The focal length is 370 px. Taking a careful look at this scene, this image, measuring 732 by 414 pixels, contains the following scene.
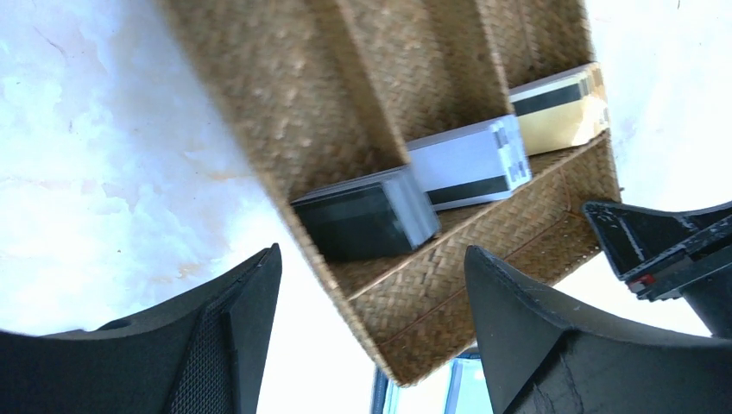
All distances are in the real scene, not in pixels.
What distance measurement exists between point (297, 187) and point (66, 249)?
0.15m

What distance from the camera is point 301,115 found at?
0.24 metres

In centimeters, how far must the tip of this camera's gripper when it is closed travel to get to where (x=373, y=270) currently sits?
7.7

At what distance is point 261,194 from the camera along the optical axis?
276 mm

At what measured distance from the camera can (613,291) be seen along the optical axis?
453mm

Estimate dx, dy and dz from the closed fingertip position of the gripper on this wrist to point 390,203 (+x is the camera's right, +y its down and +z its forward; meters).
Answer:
(0.010, -0.022, 0.059)

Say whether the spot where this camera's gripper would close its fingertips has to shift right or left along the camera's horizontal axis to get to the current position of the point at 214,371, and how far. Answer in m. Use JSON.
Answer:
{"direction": "left", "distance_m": 0.037}

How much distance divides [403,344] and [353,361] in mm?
94

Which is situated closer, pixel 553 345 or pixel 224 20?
pixel 553 345

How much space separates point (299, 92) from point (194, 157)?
0.09 meters

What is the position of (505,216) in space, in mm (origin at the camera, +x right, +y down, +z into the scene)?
(110, 7, 308)

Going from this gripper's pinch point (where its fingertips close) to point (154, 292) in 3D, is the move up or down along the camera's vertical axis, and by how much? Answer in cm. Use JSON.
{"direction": "down", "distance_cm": 4.2}

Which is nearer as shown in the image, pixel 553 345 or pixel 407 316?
pixel 553 345

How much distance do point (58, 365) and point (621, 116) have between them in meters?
0.47

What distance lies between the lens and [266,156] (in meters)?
0.24

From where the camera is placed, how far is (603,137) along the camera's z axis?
0.28 metres

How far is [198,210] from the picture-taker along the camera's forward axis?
262 millimetres

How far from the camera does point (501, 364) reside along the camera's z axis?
0.11 meters

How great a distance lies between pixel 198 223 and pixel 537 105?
0.840 feet

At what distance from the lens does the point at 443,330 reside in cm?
27.0

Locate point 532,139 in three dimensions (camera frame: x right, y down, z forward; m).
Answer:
(0.121, -0.051, 0.280)

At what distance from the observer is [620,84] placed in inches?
14.69

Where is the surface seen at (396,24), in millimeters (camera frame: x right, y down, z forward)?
(17, -128, 259)

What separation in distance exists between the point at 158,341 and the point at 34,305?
258 mm

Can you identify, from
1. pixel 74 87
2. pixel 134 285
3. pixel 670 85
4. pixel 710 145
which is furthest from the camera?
pixel 710 145

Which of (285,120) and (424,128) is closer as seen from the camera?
(285,120)

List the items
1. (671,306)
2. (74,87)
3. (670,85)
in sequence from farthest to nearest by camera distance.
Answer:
1. (671,306)
2. (670,85)
3. (74,87)
